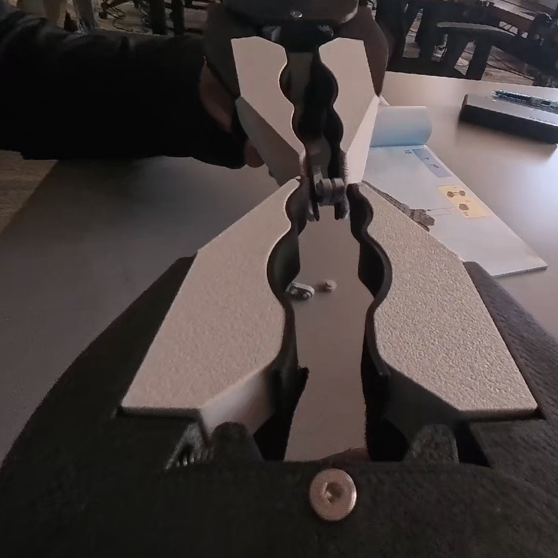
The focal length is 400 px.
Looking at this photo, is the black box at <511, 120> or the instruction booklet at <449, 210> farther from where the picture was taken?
black box
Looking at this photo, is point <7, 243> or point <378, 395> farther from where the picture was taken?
point <7, 243>
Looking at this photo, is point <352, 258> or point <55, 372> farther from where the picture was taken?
point <352, 258>
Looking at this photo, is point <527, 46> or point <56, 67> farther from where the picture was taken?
point <527, 46>
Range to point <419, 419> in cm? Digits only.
7.0
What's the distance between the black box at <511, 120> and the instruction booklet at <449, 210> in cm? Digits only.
23.4
